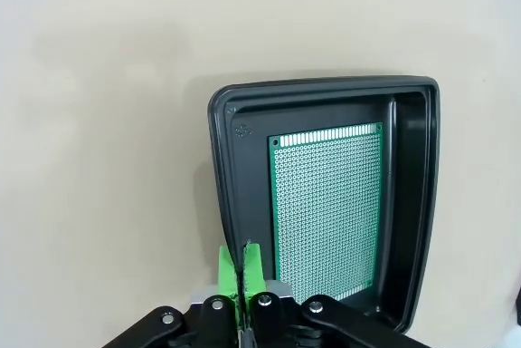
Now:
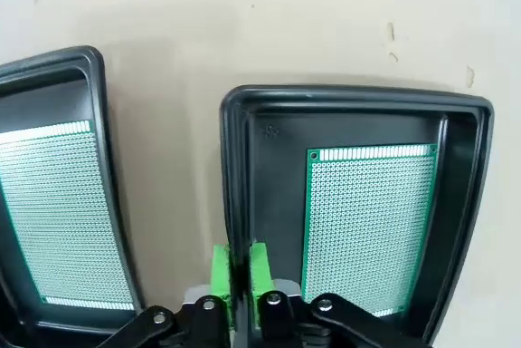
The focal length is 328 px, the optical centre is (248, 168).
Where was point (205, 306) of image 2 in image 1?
on the gripper
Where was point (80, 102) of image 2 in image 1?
out of view
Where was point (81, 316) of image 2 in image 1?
out of view
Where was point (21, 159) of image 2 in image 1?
out of view
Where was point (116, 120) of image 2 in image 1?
out of view
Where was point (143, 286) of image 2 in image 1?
out of view
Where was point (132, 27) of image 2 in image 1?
out of view
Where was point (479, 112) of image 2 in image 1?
moved
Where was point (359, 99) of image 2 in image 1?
moved
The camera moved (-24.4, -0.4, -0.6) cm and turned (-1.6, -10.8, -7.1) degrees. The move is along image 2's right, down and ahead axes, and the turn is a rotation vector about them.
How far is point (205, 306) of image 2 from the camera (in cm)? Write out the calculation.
Match in image 1: it moves with the camera, so can't triangulate
Estimated depth ≈ 10.0 cm
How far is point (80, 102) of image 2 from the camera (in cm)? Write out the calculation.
Match in image 1: out of view, so can't triangulate
Estimated depth ≈ 14.9 cm
